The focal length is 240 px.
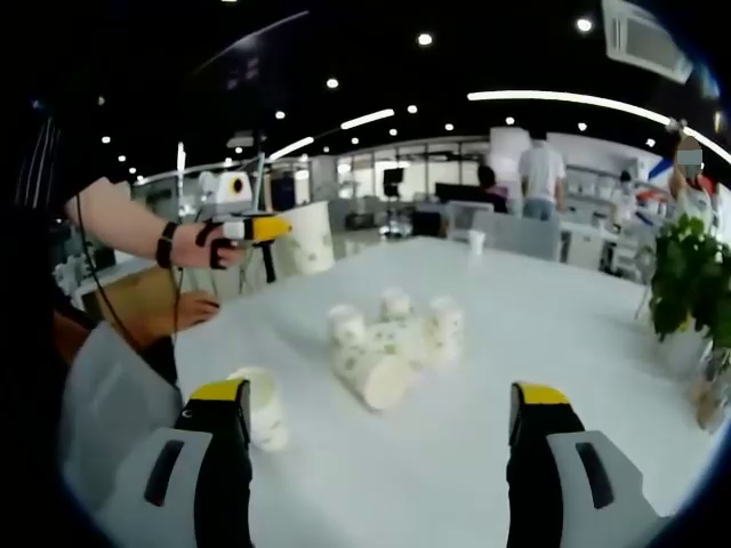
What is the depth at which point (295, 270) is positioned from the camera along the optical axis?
295mm

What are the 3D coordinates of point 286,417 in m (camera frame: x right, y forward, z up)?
(-0.118, 0.258, -0.179)

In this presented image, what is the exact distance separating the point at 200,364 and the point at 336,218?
5.496 metres

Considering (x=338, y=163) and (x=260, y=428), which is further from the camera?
(x=338, y=163)

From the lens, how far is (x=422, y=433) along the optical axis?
0.237 metres

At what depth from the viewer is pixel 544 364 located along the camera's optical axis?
0.316m

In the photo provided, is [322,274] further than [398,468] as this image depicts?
Yes

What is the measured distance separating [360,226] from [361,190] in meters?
0.912

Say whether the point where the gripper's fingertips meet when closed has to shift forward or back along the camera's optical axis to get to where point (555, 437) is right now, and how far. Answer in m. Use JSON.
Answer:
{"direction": "back", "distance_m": 0.075}

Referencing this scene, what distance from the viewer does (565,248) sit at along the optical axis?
6.547 feet

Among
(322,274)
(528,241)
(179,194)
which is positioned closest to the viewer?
(322,274)

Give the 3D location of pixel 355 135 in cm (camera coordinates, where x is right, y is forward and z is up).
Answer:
(-54.6, 517.8, 349.1)

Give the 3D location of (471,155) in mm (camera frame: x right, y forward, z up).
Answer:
(2133, 4768, 2806)

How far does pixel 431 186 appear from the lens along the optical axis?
5.428m

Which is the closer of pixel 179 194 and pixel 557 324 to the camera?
pixel 557 324

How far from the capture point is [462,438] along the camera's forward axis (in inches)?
8.74

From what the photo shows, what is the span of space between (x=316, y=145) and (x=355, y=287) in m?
5.778

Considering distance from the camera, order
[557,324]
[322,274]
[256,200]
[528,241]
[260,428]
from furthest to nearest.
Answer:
[528,241] → [322,274] → [256,200] → [557,324] → [260,428]

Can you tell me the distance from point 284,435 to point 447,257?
0.828 m

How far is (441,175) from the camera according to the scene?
5.231 m

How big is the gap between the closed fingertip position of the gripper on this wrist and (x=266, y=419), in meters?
0.157

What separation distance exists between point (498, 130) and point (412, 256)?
4821 mm

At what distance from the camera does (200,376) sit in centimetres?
30.6

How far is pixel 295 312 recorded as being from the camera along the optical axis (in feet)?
1.748

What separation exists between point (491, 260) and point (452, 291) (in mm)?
367

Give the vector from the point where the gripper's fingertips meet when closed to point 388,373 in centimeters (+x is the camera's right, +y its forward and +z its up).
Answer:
(0.2, 15.2, -6.2)

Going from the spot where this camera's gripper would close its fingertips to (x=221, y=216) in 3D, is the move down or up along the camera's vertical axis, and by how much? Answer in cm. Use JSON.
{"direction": "up", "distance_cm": 14.4}
